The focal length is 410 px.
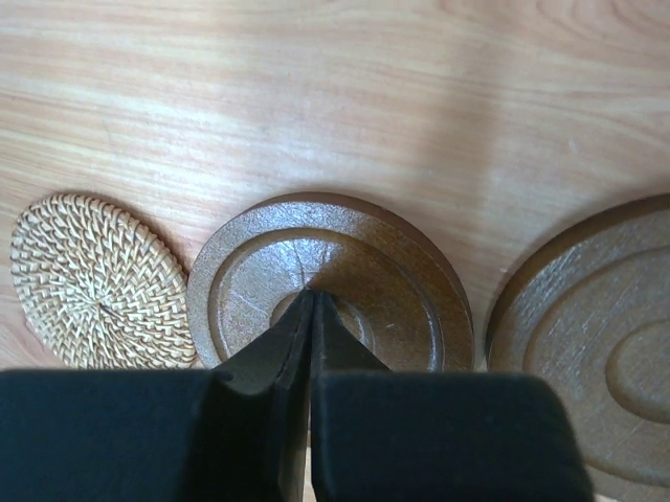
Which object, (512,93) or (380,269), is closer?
(512,93)

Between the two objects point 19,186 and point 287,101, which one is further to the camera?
point 19,186

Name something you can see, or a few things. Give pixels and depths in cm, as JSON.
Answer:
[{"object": "tan woven coaster", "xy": [92, 280], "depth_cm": 17.7}]

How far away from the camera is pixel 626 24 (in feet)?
0.325

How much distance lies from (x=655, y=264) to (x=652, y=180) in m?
0.023

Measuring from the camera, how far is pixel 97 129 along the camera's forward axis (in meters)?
0.151

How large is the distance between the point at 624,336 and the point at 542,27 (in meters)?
0.091

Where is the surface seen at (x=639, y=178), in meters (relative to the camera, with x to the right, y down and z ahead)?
(0.085, -0.019, 0.111)

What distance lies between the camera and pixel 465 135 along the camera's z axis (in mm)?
119

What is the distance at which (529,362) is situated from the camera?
13.2 centimetres

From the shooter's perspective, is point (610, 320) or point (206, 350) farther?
point (206, 350)

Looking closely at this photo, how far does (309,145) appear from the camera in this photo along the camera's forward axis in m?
0.132

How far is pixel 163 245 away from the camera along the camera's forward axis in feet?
0.535

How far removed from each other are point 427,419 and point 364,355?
58mm

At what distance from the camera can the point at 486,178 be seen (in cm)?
12.2

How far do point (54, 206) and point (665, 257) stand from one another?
214 millimetres

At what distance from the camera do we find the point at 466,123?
0.385 feet

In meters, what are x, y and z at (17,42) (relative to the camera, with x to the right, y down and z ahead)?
(-0.114, -0.075, 0.146)
